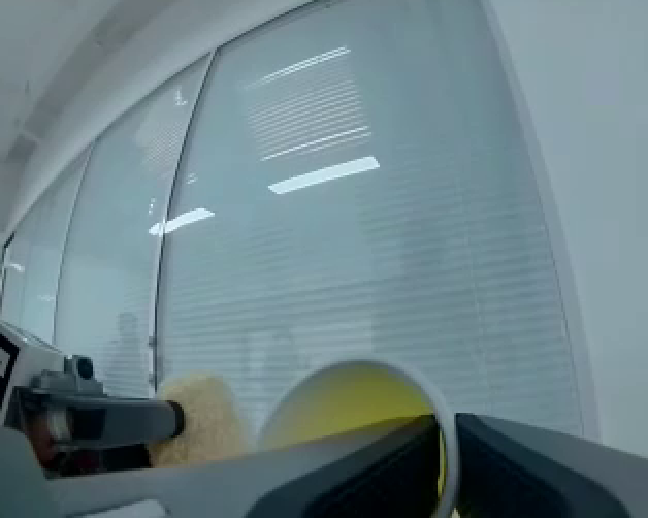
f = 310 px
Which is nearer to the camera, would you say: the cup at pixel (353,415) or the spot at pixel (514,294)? the cup at pixel (353,415)
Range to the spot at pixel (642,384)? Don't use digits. eleven inches
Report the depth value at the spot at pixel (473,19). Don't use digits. twenty-six inches
